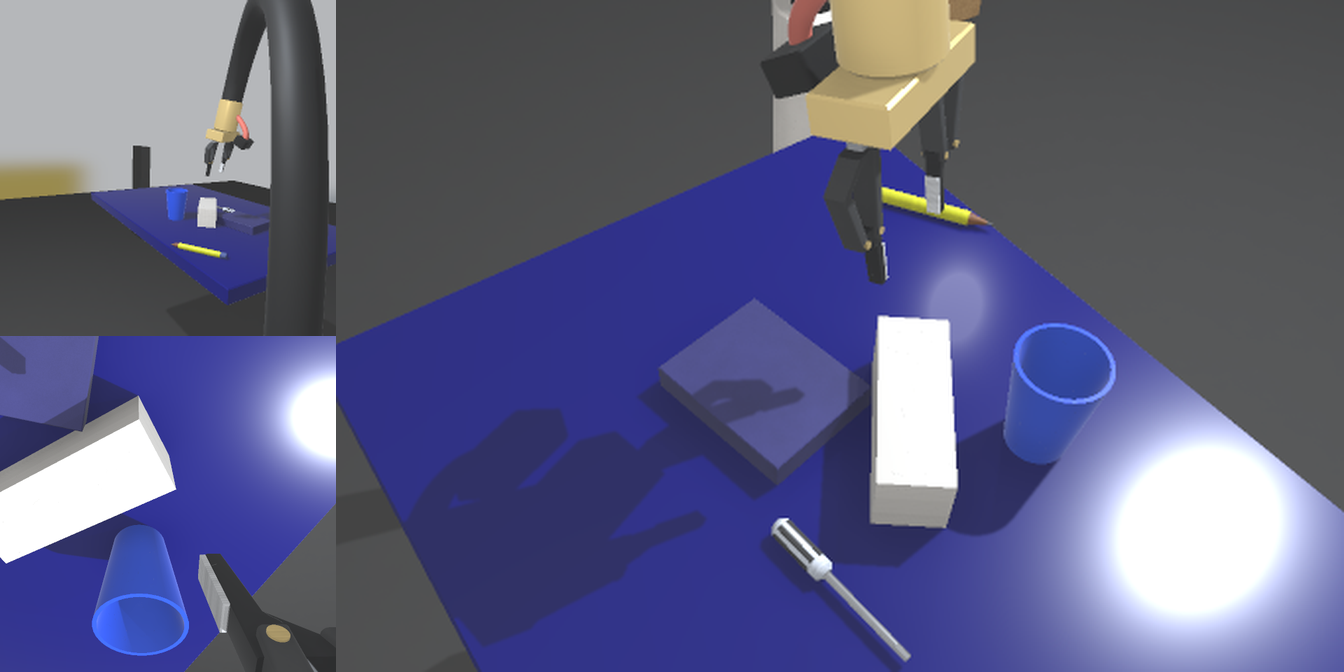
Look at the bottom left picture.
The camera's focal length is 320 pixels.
[request] How long would a straight line from the cup located at (140, 577) to the block located at (72, 484) be (cm)? Round it.
[reply] 8 centimeters
[request] Compare the block located at (72, 484) with the spot at pixel (263, 558): which one is closer to the camera?
[reply] the block located at (72, 484)
[request] hey which is further back, the spot at pixel (74, 602) or the cup located at (140, 577)
[reply] the spot at pixel (74, 602)
